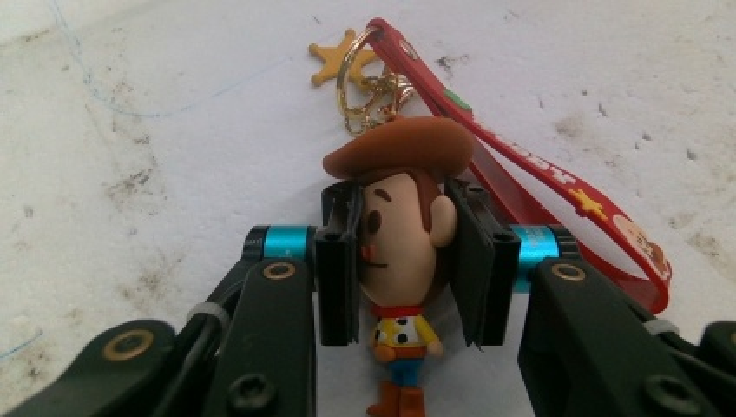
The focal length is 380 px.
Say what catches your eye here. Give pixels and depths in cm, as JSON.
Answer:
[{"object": "small cowboy figure keychain", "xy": [403, 235], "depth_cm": 8.5}]

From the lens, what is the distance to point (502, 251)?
2.78 inches

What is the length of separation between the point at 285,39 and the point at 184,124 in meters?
0.054

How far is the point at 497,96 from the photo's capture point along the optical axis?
137mm

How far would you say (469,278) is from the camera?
79 mm

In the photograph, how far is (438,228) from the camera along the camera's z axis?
85mm

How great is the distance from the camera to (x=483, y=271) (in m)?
0.073

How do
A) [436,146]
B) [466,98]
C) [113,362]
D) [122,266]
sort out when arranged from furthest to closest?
[466,98], [122,266], [436,146], [113,362]

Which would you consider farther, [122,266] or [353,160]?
[122,266]

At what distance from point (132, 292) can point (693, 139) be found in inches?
7.30

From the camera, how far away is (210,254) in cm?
11.5

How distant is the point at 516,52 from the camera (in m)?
0.147

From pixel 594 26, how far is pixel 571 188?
8.7cm

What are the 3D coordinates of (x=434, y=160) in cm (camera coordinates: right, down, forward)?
(1.6, -1.2, 9.1)

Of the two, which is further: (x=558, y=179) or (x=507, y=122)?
(x=507, y=122)

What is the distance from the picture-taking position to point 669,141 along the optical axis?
0.125 metres

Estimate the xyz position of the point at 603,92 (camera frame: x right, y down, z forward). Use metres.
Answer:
(0.085, -0.042, 0.136)

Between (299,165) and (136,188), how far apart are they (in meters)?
0.056
